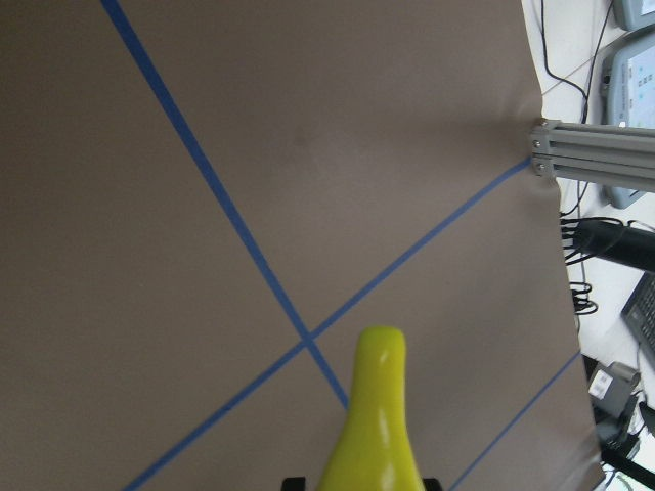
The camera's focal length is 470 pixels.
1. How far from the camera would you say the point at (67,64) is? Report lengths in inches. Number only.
12.4
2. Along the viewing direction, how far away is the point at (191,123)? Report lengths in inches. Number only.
14.5
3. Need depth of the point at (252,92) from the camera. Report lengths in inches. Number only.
15.3
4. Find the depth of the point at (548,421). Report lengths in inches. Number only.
32.3
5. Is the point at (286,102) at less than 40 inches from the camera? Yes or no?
yes
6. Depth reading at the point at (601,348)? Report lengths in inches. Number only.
42.8
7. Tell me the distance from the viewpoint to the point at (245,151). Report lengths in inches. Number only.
15.7
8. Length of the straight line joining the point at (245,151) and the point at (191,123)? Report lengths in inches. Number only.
1.9
